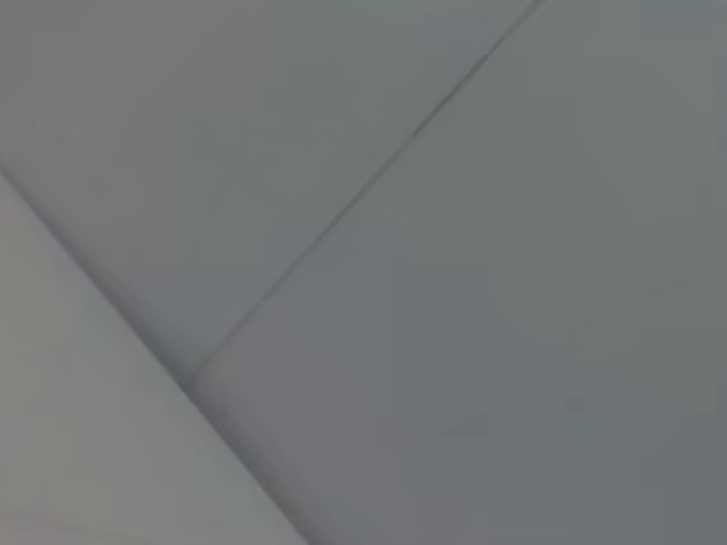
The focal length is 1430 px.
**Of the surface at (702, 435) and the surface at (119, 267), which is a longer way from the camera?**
surface at (119, 267)

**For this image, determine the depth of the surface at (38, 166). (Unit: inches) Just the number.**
44.9

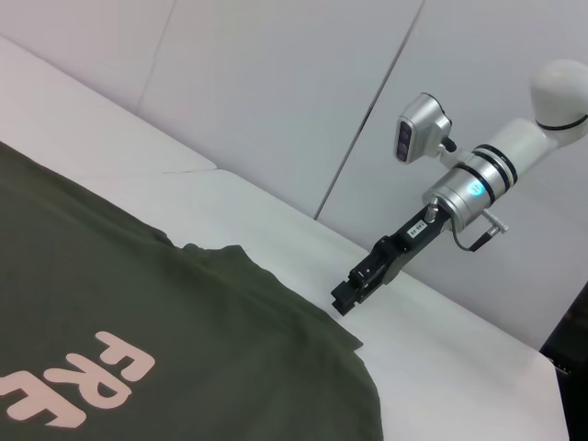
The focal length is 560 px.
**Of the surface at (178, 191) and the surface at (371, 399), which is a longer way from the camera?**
surface at (178, 191)

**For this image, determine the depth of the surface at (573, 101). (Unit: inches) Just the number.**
21.7

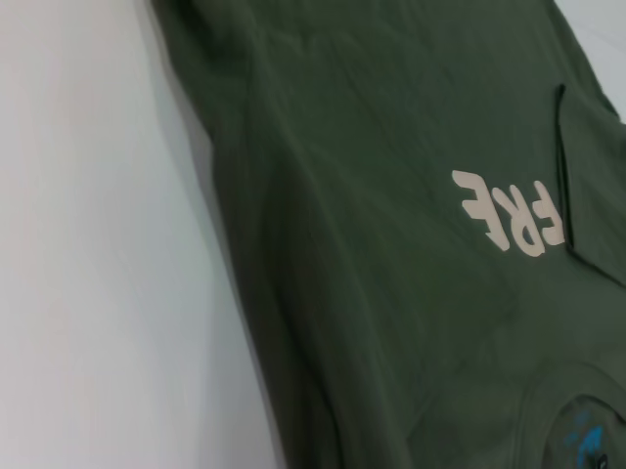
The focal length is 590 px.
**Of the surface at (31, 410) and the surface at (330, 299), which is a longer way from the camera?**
surface at (330, 299)

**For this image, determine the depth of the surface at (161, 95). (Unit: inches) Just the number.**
9.8

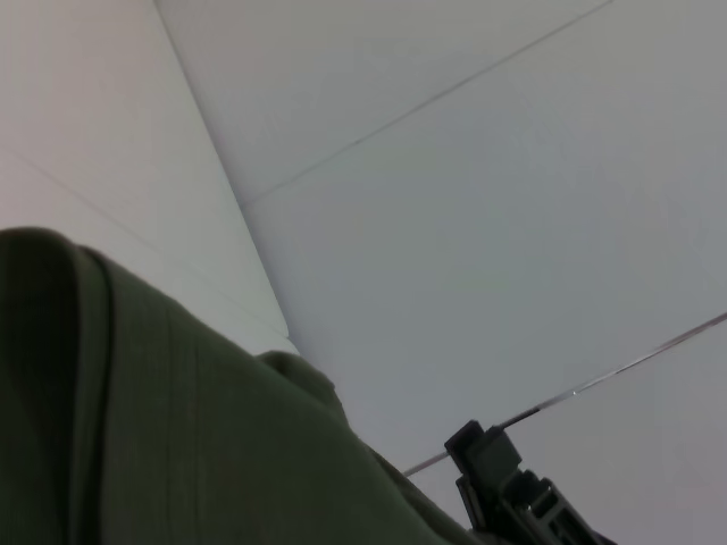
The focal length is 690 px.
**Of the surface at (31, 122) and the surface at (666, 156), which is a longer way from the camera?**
surface at (666, 156)

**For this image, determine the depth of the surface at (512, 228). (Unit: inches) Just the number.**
29.0

